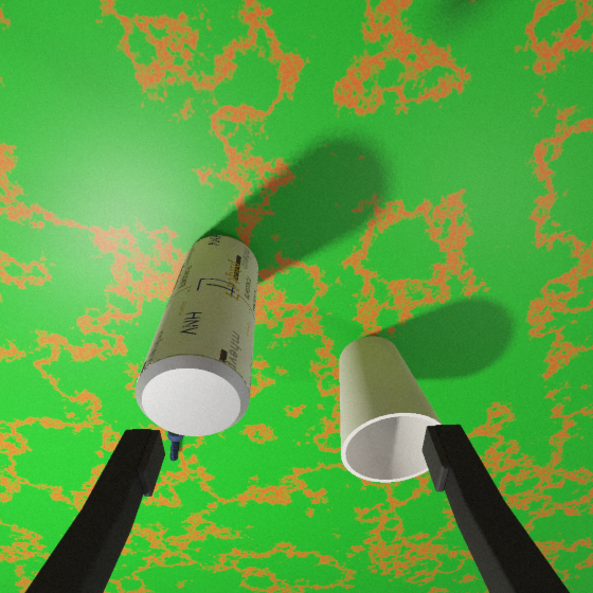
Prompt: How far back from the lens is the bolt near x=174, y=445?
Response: about 15.4 inches

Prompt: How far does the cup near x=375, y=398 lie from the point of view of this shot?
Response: about 11.0 inches

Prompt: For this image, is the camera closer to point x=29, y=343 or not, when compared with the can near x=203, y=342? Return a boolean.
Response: false

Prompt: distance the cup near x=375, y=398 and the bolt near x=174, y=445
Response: about 8.6 inches

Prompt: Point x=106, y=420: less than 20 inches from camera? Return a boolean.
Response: true

